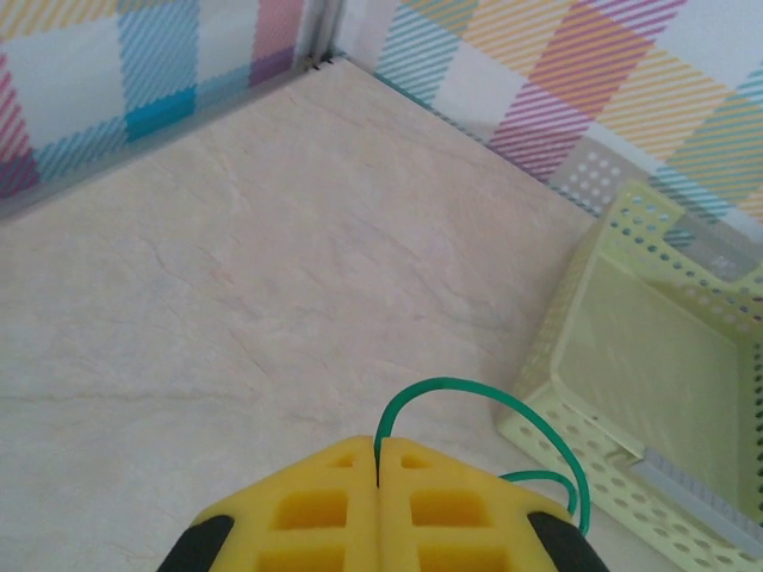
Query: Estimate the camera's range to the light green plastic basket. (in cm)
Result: About 41.6 centimeters.
